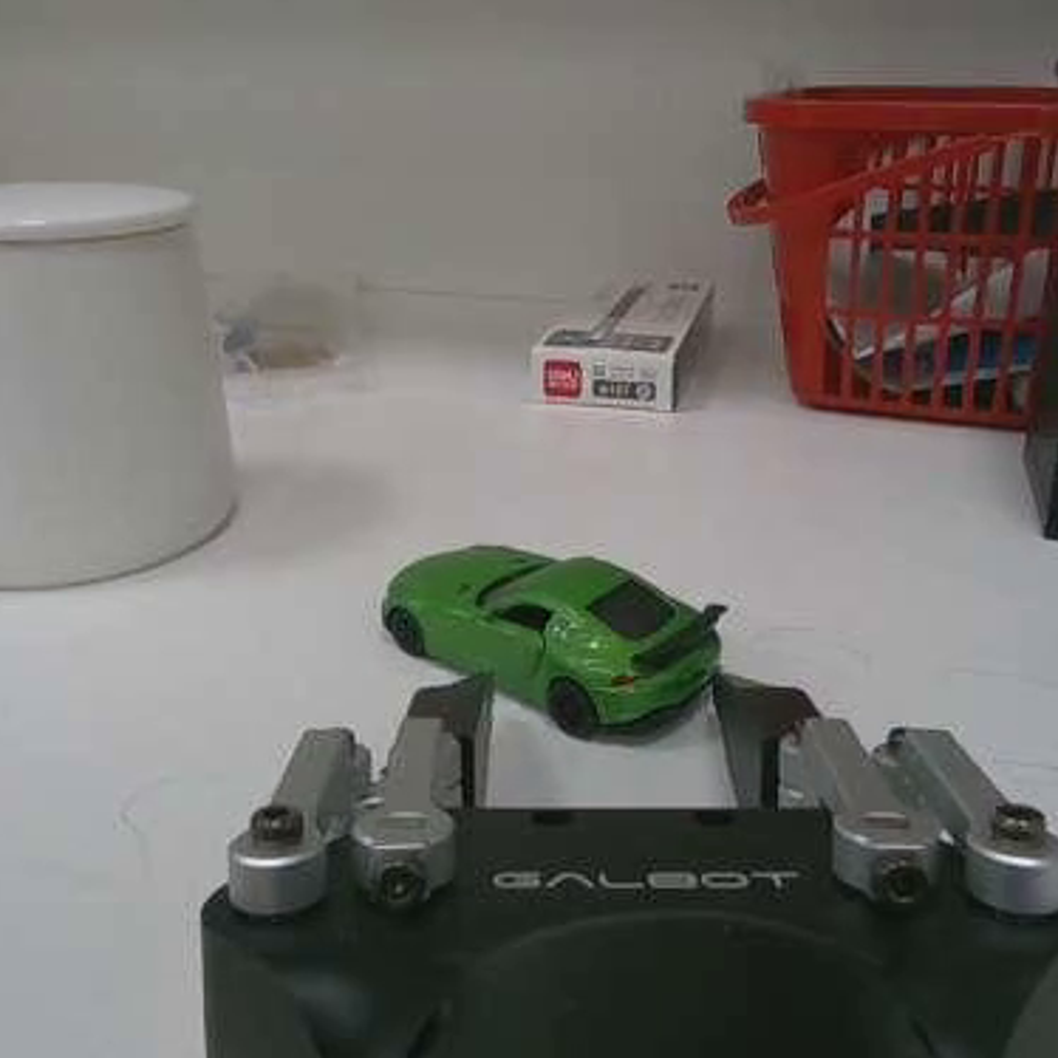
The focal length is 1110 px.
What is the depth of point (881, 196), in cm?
38.9
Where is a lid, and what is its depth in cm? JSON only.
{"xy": [38, 213], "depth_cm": 27.0}
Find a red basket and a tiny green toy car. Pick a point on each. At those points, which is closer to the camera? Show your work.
Red basket: at (934, 241), depth ≈ 38.4 cm
Tiny green toy car: at (558, 637), depth ≈ 22.8 cm
Depths: 22.8 < 38.4
Closer to the camera: tiny green toy car
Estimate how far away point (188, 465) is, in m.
0.306
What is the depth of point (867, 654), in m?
0.259
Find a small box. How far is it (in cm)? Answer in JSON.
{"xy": [623, 346], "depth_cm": 43.7}
